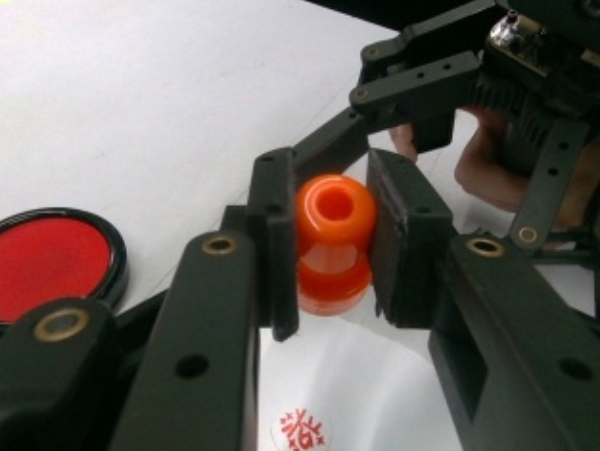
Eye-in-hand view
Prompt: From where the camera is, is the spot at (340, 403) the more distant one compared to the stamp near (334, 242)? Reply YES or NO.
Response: YES

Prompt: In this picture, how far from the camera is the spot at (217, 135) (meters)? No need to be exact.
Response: 0.28 m from the camera.

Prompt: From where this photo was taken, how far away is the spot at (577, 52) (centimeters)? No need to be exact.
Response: I'd estimate 14 cm.

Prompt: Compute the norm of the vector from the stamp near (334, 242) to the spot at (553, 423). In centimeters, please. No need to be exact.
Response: The distance is about 6 cm.

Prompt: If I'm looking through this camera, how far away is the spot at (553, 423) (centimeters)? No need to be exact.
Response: Its depth is about 4 cm.

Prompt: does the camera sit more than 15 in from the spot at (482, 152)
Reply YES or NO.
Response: NO

